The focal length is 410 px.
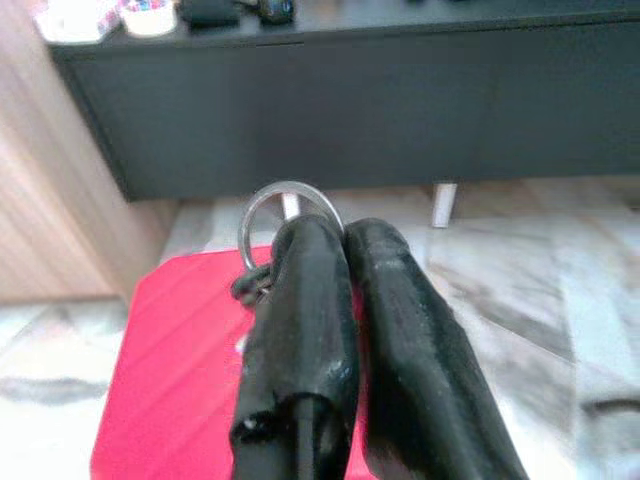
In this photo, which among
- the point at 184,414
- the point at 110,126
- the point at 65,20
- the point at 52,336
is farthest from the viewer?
the point at 52,336

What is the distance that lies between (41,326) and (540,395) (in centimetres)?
110.7

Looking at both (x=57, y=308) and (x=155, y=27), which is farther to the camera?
(x=57, y=308)

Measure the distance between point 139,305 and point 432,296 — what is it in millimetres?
439

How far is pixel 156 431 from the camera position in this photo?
1.099ft

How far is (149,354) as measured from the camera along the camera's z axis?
0.389 meters

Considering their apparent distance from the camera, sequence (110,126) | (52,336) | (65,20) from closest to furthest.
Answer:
1. (65,20)
2. (110,126)
3. (52,336)

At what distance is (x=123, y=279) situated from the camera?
0.895 m

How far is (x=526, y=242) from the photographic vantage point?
1.054 meters

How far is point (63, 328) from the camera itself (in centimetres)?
95.4

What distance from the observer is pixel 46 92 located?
2.257ft

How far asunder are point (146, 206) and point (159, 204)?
3.01 inches

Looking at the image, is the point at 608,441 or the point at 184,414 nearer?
the point at 184,414

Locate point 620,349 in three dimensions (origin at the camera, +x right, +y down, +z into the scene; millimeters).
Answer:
(630, 243, 839)

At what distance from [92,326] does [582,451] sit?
1039 mm

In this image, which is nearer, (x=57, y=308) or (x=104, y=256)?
(x=104, y=256)

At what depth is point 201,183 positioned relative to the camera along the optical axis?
2.937 ft

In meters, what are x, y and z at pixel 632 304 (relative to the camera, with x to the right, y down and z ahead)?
(0.710, 0.162, 0.910)

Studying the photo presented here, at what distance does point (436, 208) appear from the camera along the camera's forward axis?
1.073 m

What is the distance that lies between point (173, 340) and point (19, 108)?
1.613ft

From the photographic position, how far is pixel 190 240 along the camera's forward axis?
45.22 inches

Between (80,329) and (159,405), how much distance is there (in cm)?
73.3

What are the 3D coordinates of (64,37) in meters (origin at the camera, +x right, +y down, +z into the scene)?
(-0.418, -0.322, 0.672)
